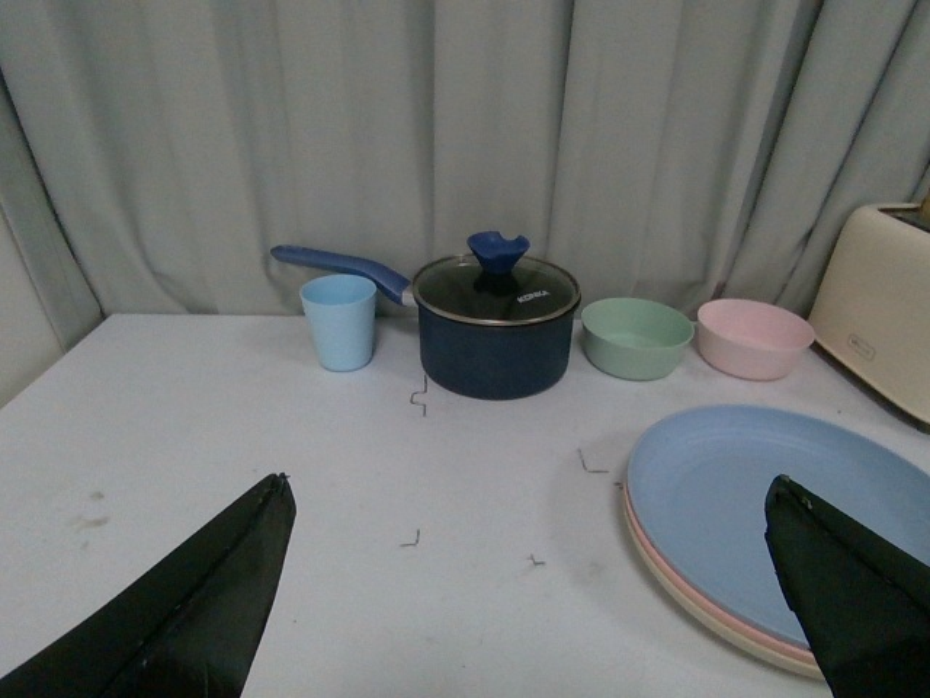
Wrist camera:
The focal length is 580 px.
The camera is 13in above the tabletop.
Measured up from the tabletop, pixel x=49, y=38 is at 12in.
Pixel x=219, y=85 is 11in above the tabletop.
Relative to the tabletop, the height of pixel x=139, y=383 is 0in.
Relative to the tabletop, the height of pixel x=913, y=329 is 3in.
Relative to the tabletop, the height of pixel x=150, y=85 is 11in.
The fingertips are 10in off the tabletop.
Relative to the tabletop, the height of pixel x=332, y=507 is 0in.
